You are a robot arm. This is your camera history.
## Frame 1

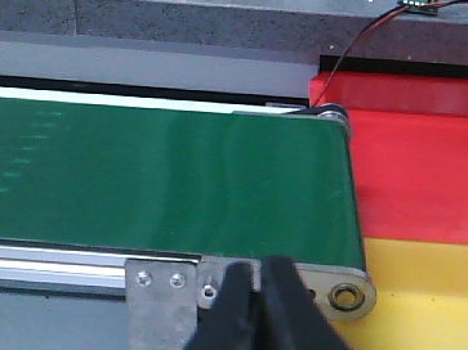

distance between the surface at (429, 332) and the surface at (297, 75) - 30 centimeters
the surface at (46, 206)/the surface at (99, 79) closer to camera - the surface at (46, 206)
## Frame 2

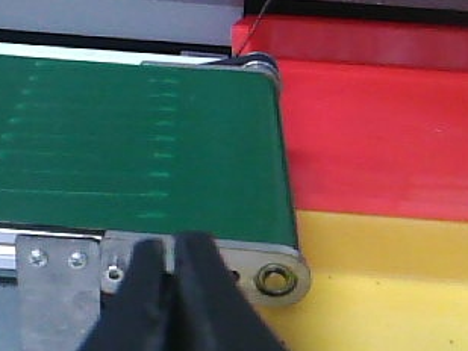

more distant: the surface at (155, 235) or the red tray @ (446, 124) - the red tray @ (446, 124)
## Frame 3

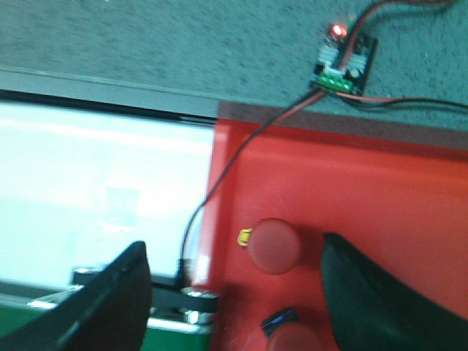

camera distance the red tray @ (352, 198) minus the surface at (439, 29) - 7 centimeters
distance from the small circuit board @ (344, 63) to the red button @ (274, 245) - 13 centimeters
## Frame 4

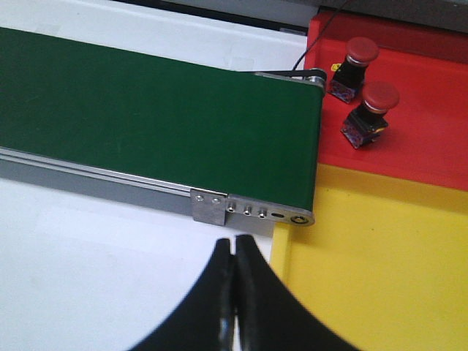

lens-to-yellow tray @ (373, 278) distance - 36 centimeters
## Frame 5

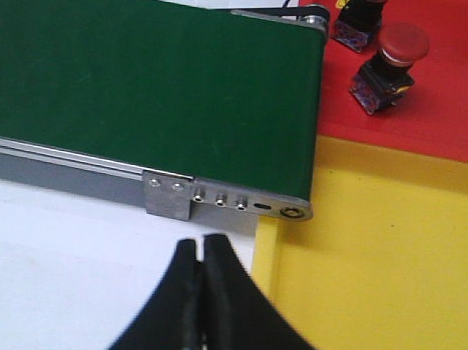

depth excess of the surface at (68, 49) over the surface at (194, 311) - 27 centimeters
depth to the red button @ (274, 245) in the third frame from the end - 24 centimeters
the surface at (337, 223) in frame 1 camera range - 32 centimeters
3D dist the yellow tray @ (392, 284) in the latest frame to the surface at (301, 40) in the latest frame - 19 centimeters
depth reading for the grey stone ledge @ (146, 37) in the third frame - 26 centimeters
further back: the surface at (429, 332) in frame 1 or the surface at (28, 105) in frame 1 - the surface at (28, 105) in frame 1
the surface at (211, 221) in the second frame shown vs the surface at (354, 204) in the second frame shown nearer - the surface at (211, 221) in the second frame shown
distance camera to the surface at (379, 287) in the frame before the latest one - 35 centimeters
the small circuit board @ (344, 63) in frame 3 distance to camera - 23 centimeters
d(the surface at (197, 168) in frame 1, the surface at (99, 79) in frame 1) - 28 centimeters
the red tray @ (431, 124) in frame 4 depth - 46 centimeters
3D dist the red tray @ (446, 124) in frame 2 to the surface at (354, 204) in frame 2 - 13 centimeters
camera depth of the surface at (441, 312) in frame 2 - 37 centimeters
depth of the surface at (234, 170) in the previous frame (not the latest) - 33 centimeters
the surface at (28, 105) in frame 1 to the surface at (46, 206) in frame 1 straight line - 12 centimeters
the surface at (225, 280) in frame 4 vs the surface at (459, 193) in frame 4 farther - the surface at (459, 193) in frame 4
